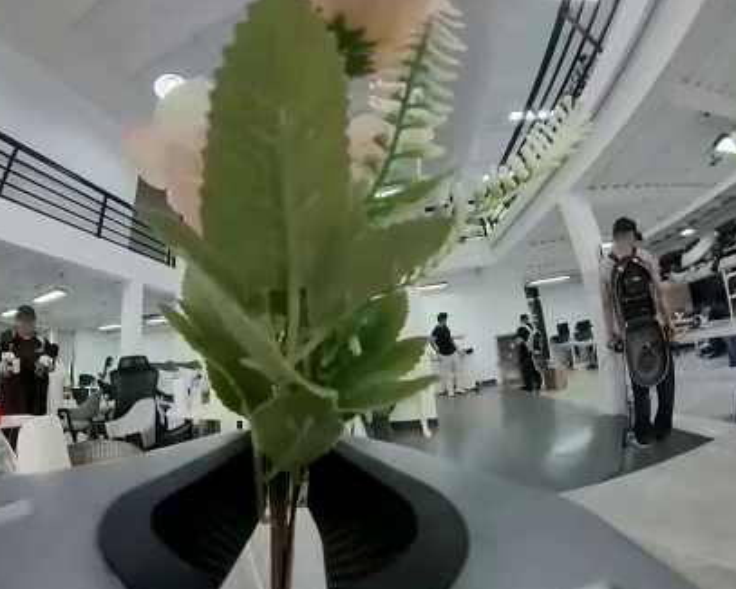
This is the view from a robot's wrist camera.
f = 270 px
I want to know how far the surface at (192, 62) is from the surface at (76, 412). Measure in m. Format: JSON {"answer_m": 5.40}
Give the depth of the surface at (156, 65) relative to the camera. Measure in m. Format: JSON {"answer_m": 2.92}
What's the depth of the surface at (76, 412) in this frame in m? Format: JSON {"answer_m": 1.42}
Depth reading at the surface at (192, 62) in m? Format: JSON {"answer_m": 3.18}
